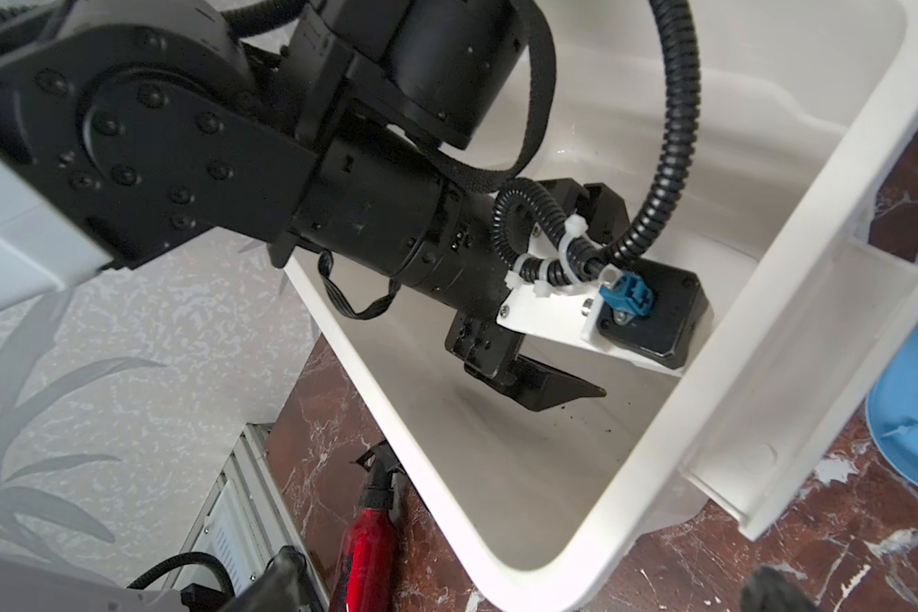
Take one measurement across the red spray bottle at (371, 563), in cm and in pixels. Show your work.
Real size ~ 4.3 cm
Edge pixels: (340, 557), (391, 567)
Apparent size = sqrt((391 - 340)**2 + (567 - 557)**2) = 52 px
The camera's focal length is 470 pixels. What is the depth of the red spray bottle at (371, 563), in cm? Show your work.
Depth = focal length * real size / apparent size = 470 * 4.3 / 52 = 38.9 cm
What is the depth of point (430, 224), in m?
0.201
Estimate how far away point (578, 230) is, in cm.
17.3
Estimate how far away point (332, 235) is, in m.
0.189
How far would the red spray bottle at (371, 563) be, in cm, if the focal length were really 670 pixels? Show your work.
Depth = focal length * real size / apparent size = 670 * 4.3 / 52 = 55.4 cm
